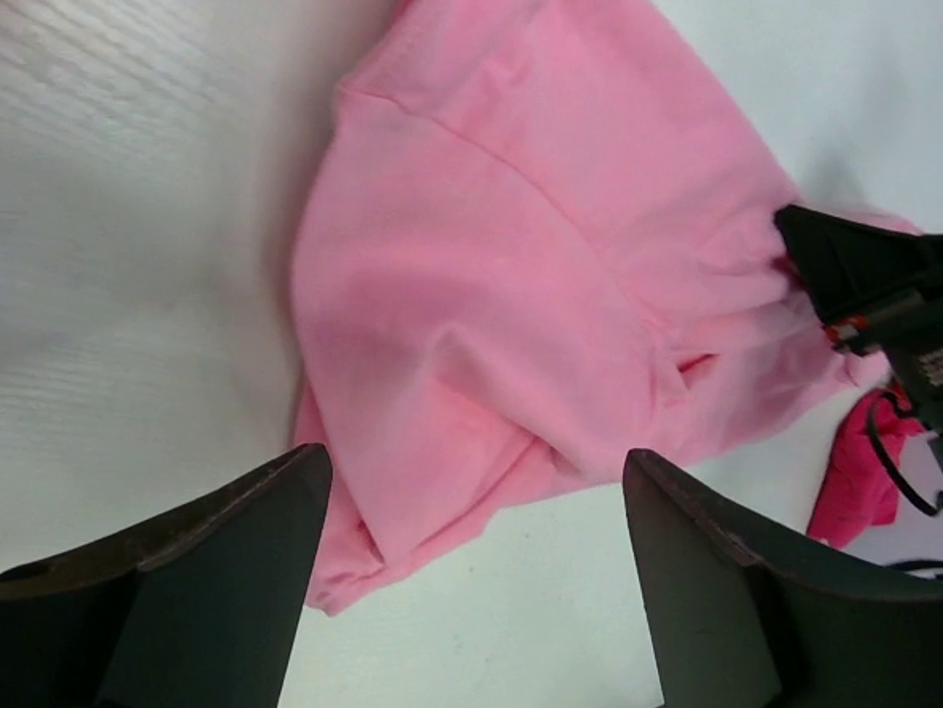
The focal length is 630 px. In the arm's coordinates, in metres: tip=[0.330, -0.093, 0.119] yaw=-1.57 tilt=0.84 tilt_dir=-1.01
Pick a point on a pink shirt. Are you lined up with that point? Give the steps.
Pink shirt: at (524, 283)
Where the gripper would land if lowered vertically: (317, 357)
Error right in the image ≈ 0.085 m
Error up in the image ≈ 0.008 m
Image right, in the arm's axes = (cos(yaw), sin(yaw)) = (cos(-1.57), sin(-1.57)) = (0.001, -1.000)
Image up, in the arm's axes = (-sin(yaw), cos(yaw)) = (1.000, 0.001)
Move = error right × image right + error up × image up = 0.085 × (0.001, -1.000) + 0.008 × (1.000, 0.001) = (0.008, -0.085) m
Goal = tip + move = (0.330, -0.093) + (0.008, -0.085) = (0.338, -0.178) m
Length of the move = √(0.008² + (-0.085)²) = 0.085 m
Lined up (within 0.02 m)? 0.085 ≥ 0.02, so no
